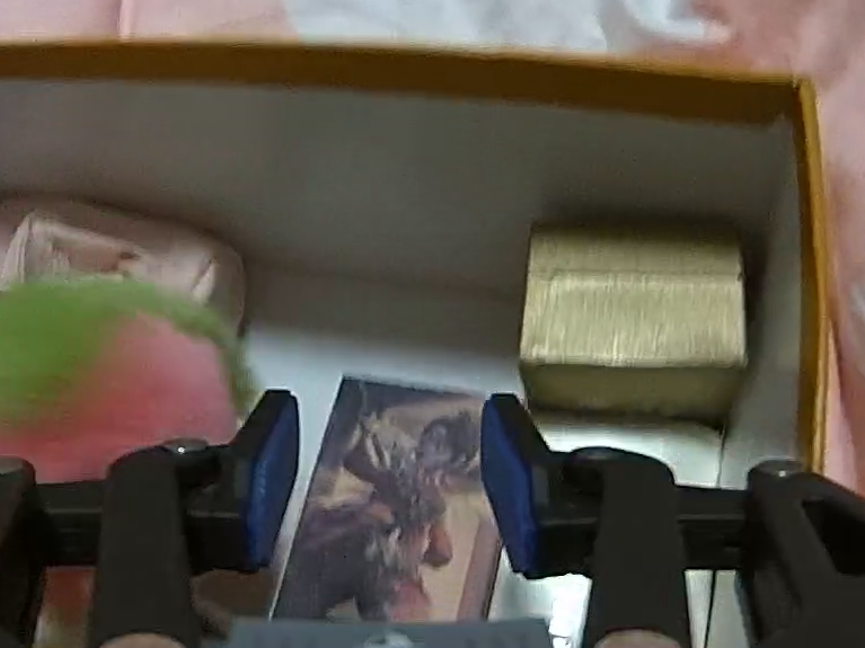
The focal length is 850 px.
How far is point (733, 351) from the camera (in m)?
0.198
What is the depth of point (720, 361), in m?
0.198
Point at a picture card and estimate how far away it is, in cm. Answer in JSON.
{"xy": [397, 503], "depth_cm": 22.7}
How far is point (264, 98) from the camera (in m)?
0.226
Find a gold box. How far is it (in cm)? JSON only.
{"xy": [634, 317], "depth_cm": 21.0}
